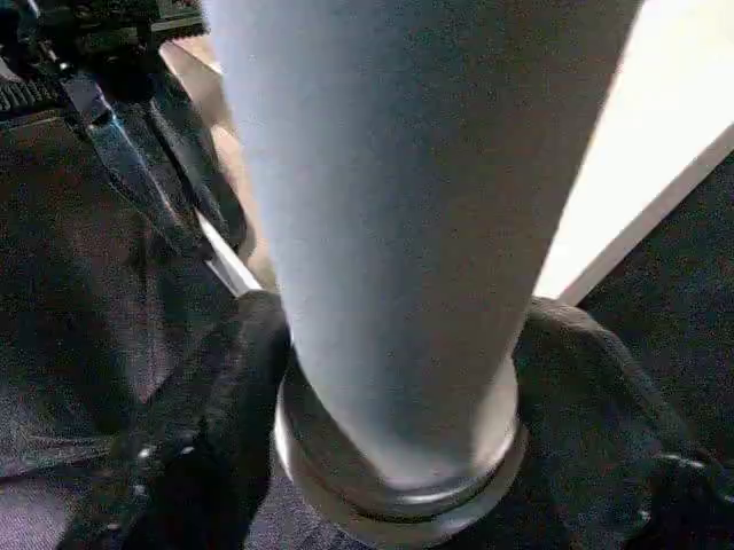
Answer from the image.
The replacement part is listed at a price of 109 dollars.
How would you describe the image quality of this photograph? The image is grainy and somewhat soft, with an overexposed bright area at the upper right.
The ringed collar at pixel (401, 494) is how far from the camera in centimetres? ~9.3 centimeters
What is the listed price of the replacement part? 109 dollars
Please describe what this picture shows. A smooth grey cylindrical object with a ringed lower end sits between two dark gripper fingers, with another dark mechanical gripper at the upper left, a bright white panel at the upper right and dark surfaces around them.
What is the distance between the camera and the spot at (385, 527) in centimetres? ~9.3 centimeters
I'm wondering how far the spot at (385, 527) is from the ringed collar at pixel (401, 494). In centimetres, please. ~0.8 centimeters
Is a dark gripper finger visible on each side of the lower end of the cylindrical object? Yes, a dark finger is visible on each side of it.
